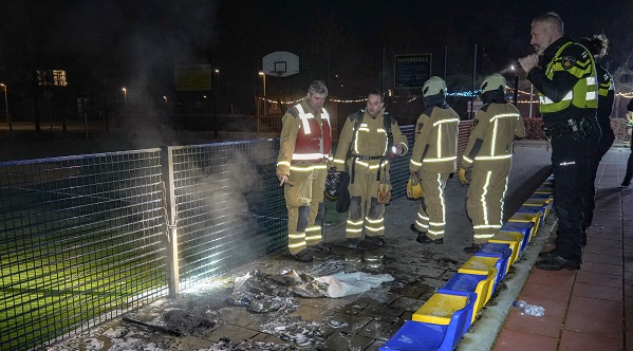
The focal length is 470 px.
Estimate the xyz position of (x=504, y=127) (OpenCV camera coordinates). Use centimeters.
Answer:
(225, -58, 565)

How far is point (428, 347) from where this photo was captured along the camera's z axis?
258 centimetres

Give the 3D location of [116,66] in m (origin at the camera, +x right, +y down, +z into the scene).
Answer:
(-15.41, -8.44, 36.41)

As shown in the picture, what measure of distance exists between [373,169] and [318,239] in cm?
113

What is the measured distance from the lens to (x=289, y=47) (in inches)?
1551

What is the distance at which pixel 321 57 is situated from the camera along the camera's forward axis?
32.7 m

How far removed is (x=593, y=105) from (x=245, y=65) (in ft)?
158

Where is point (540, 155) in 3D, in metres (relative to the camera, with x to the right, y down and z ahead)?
(8.25, -0.72, 17.36)

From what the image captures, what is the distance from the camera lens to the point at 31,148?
22.7 metres

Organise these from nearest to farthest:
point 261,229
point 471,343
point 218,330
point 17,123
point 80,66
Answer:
1. point 471,343
2. point 218,330
3. point 261,229
4. point 80,66
5. point 17,123

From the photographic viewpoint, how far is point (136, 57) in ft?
103

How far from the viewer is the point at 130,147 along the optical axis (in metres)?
22.7

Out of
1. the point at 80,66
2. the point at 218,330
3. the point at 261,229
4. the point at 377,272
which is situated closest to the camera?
the point at 218,330

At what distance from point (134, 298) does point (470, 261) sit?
10.4ft

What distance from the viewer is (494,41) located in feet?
99.9

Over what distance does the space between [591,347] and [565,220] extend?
1.60 meters

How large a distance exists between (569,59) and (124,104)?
49.4m

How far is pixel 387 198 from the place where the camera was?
20.0ft

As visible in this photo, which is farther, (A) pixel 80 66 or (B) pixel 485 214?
(A) pixel 80 66

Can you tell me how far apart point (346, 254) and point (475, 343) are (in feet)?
9.30

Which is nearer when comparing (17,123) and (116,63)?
(116,63)

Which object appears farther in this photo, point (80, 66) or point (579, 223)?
point (80, 66)

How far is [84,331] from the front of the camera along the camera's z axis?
3757 mm
